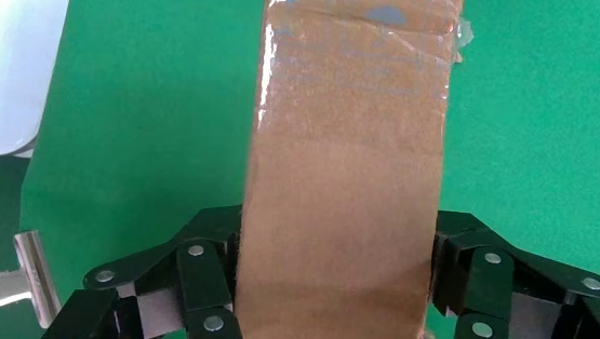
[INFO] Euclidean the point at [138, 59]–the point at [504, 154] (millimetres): 321
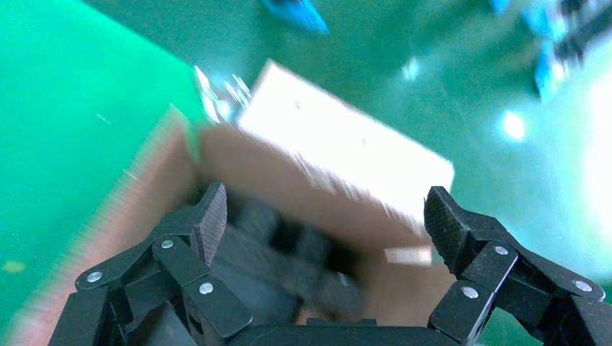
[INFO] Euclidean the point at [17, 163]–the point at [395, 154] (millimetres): 547
